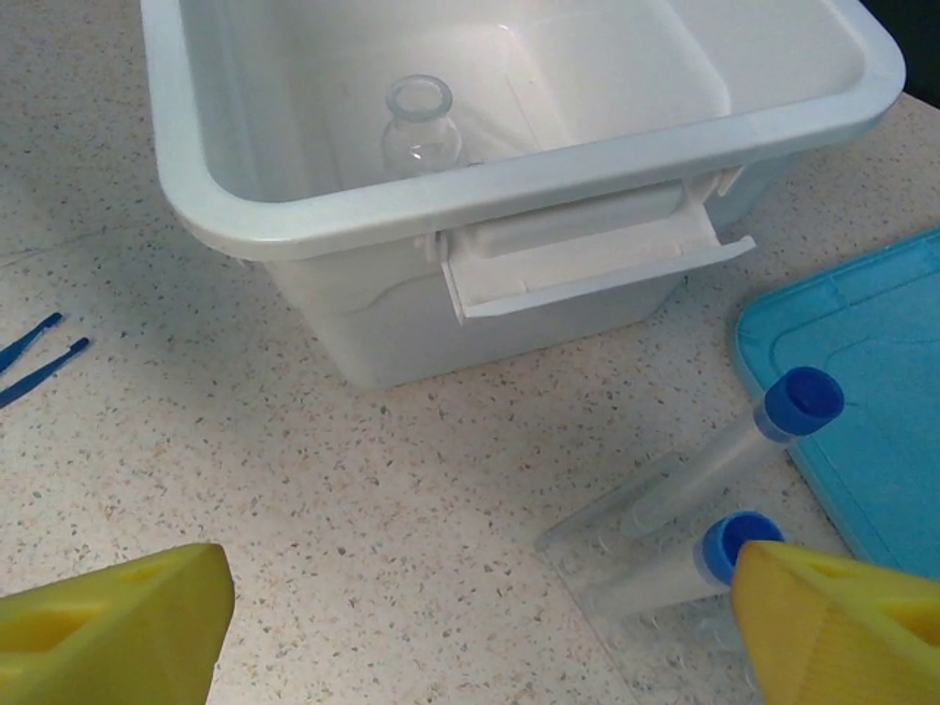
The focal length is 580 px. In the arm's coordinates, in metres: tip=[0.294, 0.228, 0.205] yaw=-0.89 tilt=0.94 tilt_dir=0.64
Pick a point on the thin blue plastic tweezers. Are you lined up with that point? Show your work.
Thin blue plastic tweezers: pixel (11, 353)
Going straight down, the gripper lands at: (456, 628)
Gap right in the picture ≈ -0.247 m
Gap up in the picture ≈ 0.135 m
Picture right, in the arm's axes = (cos(yaw), sin(yaw)) = (cos(-0.89), sin(-0.89)) = (0.629, -0.777)
Picture up, in the arm's axes = (-sin(yaw), cos(yaw)) = (0.777, 0.629)
Move = gap right × picture right + gap up × picture up = -0.247 × (0.629, -0.777) + 0.135 × (0.777, 0.629) = (-0.050, 0.277) m
New position = tip + move = (0.294, 0.228) + (-0.050, 0.277) = (0.244, 0.505) m
Length of the move = √((-0.050)² + 0.277²) = 0.281 m
Lined up (within 0.02 m)? 0.281 ≥ 0.02, so no
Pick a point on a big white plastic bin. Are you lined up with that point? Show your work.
Big white plastic bin: pixel (585, 116)
Going straight down, the gripper lands at: (456, 628)
Gap right in the picture ≈ 0.080 m
Gap up in the picture ≈ 0.299 m
Picture right, in the arm's axes = (cos(yaw), sin(yaw)) = (cos(-0.89), sin(-0.89)) = (0.629, -0.777)
Picture up, in the arm's axes = (-sin(yaw), cos(yaw)) = (0.777, 0.629)
Move = gap right × picture right + gap up × picture up = 0.080 × (0.629, -0.777) + 0.299 × (0.777, 0.629) = (0.283, 0.126) m
New position = tip + move = (0.294, 0.228) + (0.283, 0.126) = (0.577, 0.354) m
Length of the move = √(0.283² + 0.126²) = 0.310 m
Lined up (within 0.02 m)? 0.310 ≥ 0.02, so no
